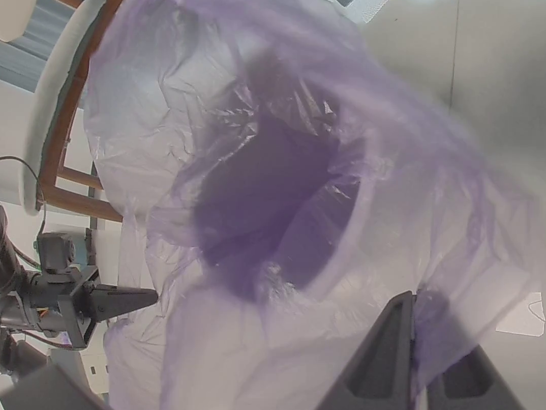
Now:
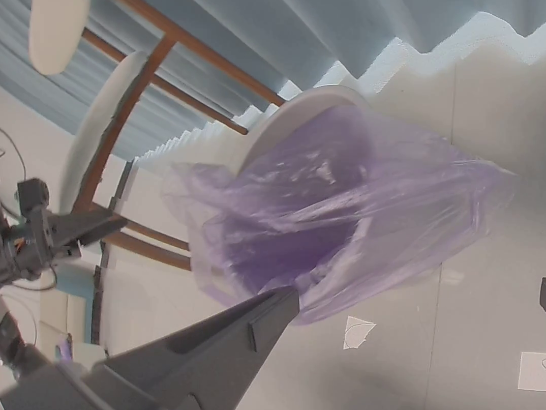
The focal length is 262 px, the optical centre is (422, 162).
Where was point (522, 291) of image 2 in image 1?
[526, 245]
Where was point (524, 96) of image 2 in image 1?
[536, 32]
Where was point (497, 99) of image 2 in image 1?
[506, 34]
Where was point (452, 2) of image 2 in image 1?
out of view
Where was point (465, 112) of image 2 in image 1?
[469, 46]
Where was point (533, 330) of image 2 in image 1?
[535, 286]
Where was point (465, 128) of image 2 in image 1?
[469, 64]
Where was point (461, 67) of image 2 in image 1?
out of view
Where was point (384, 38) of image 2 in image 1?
out of view
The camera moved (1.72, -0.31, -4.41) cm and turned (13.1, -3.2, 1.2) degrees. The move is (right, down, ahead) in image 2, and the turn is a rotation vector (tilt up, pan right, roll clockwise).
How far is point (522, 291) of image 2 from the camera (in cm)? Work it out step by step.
Match in image 1: (526, 245)
Lens distortion: too large to triangulate
Estimated depth ≈ 31.7 cm
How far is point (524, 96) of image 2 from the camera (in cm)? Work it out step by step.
Match in image 1: (536, 32)
Lens distortion: too large to triangulate
Estimated depth ≈ 43.2 cm
